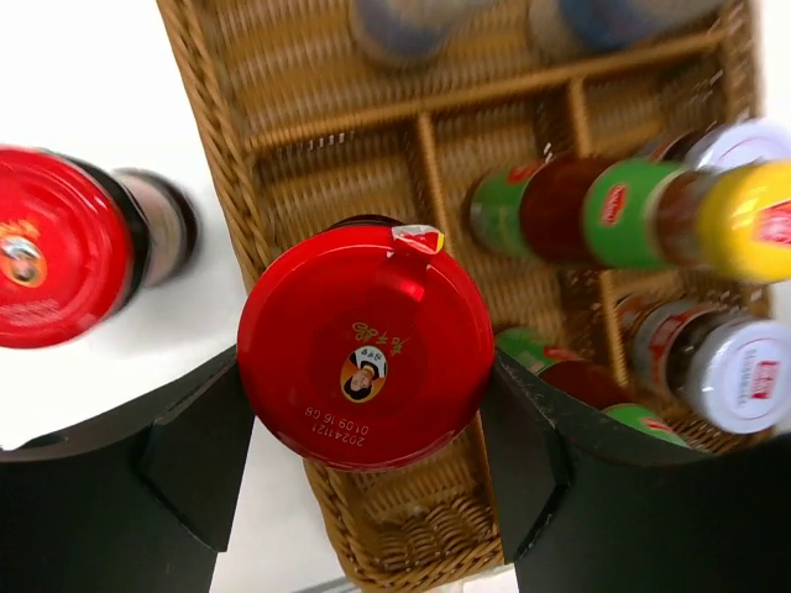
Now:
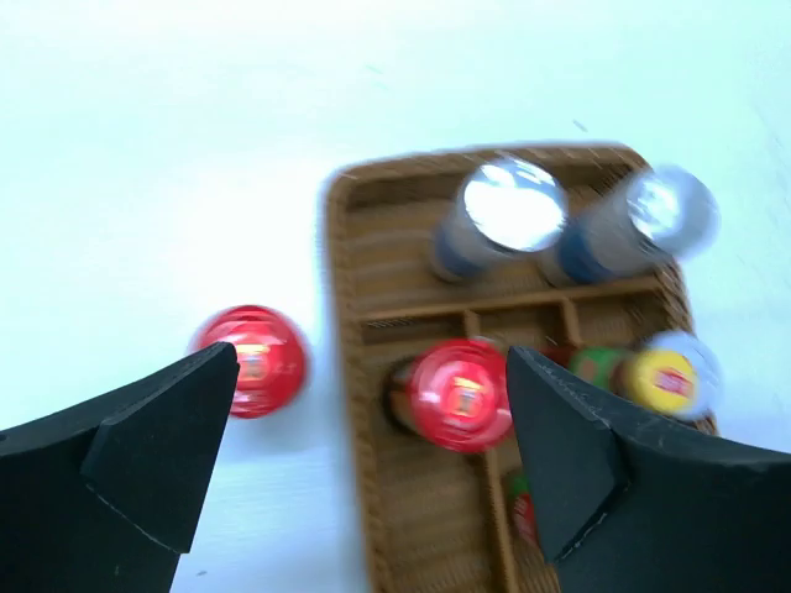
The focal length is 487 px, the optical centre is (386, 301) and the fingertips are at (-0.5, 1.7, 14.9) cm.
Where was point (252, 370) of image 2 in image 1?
[17, 268]
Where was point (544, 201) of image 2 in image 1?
out of view
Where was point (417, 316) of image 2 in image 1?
[344, 130]
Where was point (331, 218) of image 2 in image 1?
out of view
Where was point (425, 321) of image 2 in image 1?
[359, 136]
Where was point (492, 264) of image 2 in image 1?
[454, 29]
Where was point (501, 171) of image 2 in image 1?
out of view
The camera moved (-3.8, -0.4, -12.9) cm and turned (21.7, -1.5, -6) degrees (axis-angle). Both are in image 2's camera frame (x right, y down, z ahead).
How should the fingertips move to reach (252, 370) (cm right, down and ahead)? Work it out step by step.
Same point in image 1: (17, 268)
Lens distortion: small
With the camera's turn undone = (17, 268) rotated by (-21.7, 1.5, 6) degrees = (21, 416)
Parallax in x = 21 - 252 = -231 px
Pixels from centre = 21 - 386 = -365 px
Depth = (focal length · move right - pixels from centre · move ahead) / parallax = (487 · (-3.8) - (-365) · (-12.9)) / (-231) = (-1850.6 - 4708.5) / (-231) = -6559.1 / (-231) = 28.4 cm
Right of the camera = (x - centre x) · depth / focal length = (252 - 386) · 28.4 / 487 = -7.8 cm
Down from the camera = (y - centre y) · depth / focal length = (370 - 301) · 28.4 / 487 = 4.0 cm
From the fingertips = (right, down, depth) - fingertips = (-7.8, 4.0, 28.4) - (-0.5, 1.7, 14.9) = (-7.3, 2.3, 13.5) cm
Between the fingers? no
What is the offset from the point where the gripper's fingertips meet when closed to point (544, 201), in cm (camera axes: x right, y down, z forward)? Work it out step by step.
Same point in image 1: out of view, so can't triangulate
Estimated depth ≈ 29.4 cm
Right of the camera = (x - centre x) · depth / focal length = (544 - 386) · 29.4 / 487 = 9.5 cm
Down from the camera = (y - centre y) · depth / focal length = (201 - 301) · 29.4 / 487 = -6.0 cm
From the fingertips = (right, down, depth) - fingertips = (9.5, -6.0, 29.4) - (-0.5, 1.7, 14.9) = (10.0, -7.7, 14.5) cm
Between the fingers? no
